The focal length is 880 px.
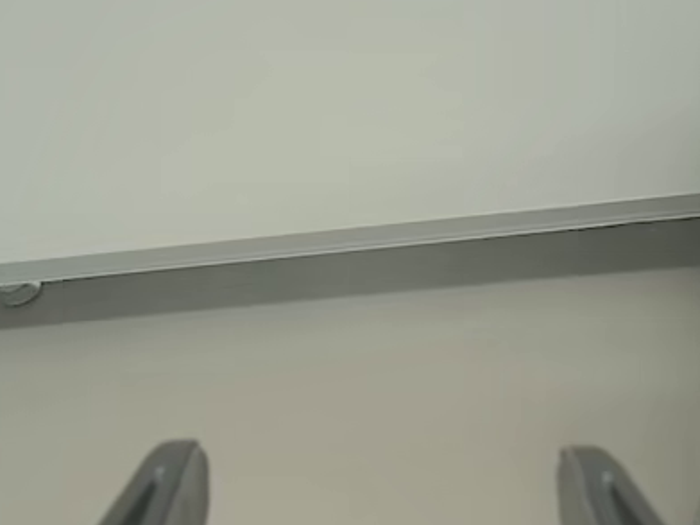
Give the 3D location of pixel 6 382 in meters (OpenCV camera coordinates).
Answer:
(-0.286, 0.097, 0.724)

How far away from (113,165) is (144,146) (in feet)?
0.098

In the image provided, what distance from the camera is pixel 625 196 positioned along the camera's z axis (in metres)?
0.650

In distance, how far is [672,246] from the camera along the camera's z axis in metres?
0.729

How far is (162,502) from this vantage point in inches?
3.69

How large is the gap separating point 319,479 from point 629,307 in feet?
0.913

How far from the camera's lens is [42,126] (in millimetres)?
632

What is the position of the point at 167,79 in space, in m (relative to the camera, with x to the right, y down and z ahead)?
(-0.118, -0.116, 0.608)

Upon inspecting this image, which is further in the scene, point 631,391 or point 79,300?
point 79,300

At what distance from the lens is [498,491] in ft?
1.832

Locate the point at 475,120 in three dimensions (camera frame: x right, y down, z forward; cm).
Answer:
(8.5, -9.2, 62.0)

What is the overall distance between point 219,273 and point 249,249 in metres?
0.113

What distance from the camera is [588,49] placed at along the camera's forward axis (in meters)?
0.588

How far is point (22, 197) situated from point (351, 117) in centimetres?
25.0

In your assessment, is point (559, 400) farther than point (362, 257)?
No

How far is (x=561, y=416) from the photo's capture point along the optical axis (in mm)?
604

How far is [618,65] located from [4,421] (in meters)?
0.518

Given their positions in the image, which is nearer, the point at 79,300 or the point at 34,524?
the point at 34,524

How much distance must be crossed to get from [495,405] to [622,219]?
0.548 ft

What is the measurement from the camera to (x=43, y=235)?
0.688m

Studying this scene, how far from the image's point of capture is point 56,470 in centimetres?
63.4
